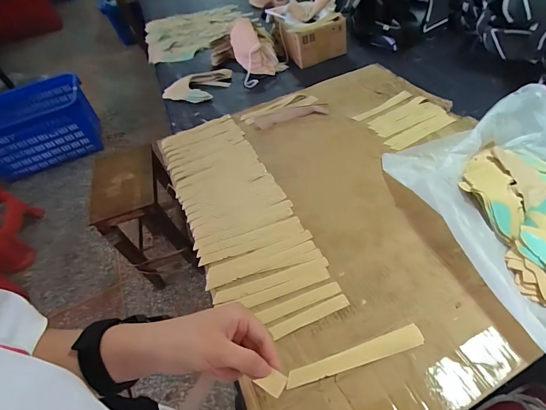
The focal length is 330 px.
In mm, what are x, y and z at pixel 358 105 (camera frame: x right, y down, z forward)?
(203, -234, 754)

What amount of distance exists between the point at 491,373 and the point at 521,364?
0.132 ft

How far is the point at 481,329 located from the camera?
397mm

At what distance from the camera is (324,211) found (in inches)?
22.19

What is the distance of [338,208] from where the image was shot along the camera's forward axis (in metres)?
0.559

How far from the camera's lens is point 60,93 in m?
2.210

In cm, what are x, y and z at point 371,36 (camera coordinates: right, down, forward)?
(28.7, -48.7, 91.8)

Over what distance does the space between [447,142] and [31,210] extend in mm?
2031

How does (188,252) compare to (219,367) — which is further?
(188,252)

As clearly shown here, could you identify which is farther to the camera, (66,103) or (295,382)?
(66,103)

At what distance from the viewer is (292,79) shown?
927 millimetres

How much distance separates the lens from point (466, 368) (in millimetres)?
370

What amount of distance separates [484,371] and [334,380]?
179 millimetres

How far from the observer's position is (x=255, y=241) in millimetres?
552

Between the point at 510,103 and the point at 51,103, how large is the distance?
2513mm

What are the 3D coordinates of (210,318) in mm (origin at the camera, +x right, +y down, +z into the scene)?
(-57, 106, 313)

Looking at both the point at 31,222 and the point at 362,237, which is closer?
the point at 362,237

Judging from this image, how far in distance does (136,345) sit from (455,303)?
0.388 m

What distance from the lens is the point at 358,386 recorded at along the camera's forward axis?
380mm

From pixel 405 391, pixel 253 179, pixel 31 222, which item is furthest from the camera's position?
pixel 31 222

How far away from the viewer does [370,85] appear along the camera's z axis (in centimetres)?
82.8

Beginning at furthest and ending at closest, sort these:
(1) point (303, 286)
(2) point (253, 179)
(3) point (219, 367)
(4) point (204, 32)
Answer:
(4) point (204, 32) → (2) point (253, 179) → (1) point (303, 286) → (3) point (219, 367)

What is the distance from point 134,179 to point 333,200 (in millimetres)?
852
